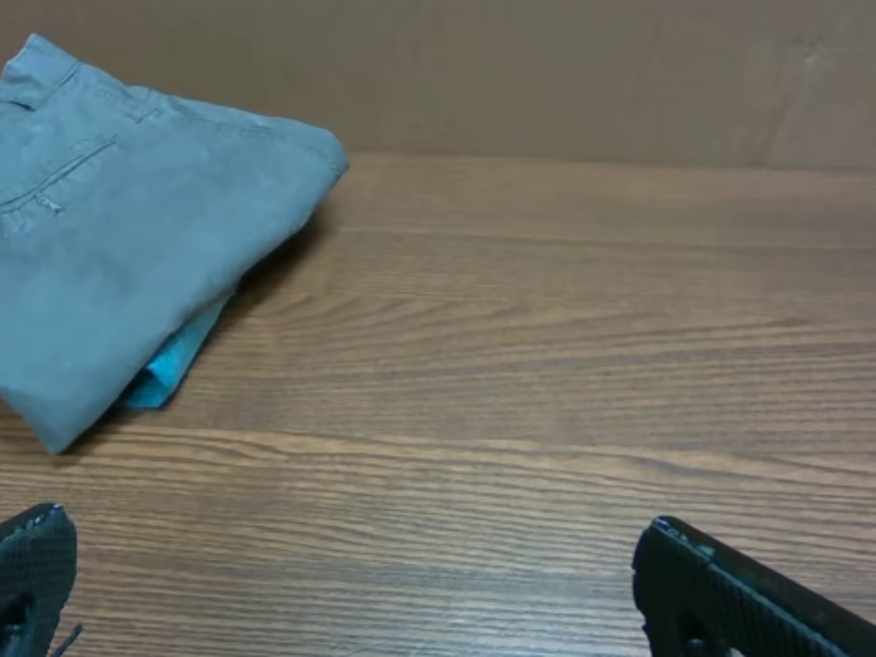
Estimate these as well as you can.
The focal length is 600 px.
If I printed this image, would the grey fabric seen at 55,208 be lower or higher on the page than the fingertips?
higher
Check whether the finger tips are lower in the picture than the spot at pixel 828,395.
yes
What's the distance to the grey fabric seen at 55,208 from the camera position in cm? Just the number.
33.9
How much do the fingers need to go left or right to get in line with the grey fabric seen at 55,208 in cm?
left: 17.5
